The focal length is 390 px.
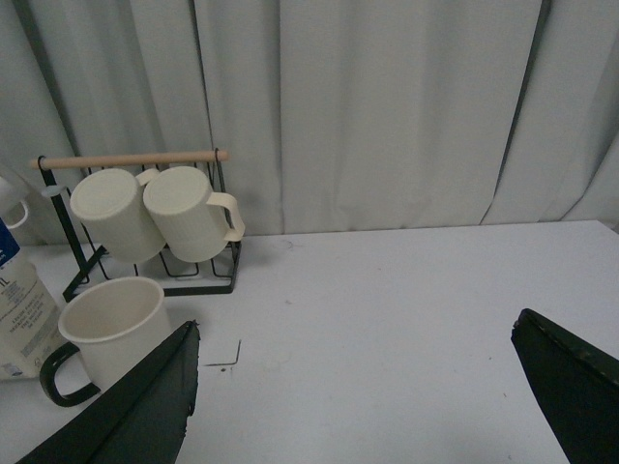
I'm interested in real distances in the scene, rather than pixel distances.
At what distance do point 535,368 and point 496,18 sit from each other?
50.8 cm

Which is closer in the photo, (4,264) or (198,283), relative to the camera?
(4,264)

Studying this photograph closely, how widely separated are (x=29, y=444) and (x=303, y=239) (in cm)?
43.0

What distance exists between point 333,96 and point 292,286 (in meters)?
0.264

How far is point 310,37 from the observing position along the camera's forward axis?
1.526 ft

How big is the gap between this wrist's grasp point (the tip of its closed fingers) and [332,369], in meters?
0.334

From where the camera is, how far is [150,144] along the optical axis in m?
0.541

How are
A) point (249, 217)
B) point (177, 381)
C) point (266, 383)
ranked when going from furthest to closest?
point (249, 217) > point (266, 383) > point (177, 381)

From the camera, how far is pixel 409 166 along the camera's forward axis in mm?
583

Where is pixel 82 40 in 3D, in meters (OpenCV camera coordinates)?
(-0.265, -0.230, 0.445)

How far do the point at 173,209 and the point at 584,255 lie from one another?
60.1 centimetres

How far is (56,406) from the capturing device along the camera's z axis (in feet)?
1.233

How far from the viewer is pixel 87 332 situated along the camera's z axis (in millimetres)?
376

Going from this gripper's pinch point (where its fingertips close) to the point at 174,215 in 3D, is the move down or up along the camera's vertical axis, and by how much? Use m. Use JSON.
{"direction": "up", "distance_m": 0.046}

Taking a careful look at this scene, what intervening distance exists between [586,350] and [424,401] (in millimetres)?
332

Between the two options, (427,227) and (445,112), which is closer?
(445,112)

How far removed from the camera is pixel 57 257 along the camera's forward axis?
0.616m

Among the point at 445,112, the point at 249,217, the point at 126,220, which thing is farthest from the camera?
the point at 249,217

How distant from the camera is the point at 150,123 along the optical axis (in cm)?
52.4

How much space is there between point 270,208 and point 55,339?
0.340m

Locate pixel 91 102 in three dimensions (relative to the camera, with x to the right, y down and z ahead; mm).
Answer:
(-289, -177, 505)

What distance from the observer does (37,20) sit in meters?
0.458

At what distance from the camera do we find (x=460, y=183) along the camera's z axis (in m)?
0.605

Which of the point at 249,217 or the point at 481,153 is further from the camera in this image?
the point at 249,217

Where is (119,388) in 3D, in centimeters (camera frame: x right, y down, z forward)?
(-3.7, 2.9, 7.4)

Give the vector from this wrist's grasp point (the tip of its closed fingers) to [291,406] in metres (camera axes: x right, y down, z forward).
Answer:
(-0.026, 0.144, 0.274)

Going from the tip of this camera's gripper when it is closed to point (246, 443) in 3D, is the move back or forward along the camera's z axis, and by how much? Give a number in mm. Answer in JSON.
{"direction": "forward", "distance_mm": 243}
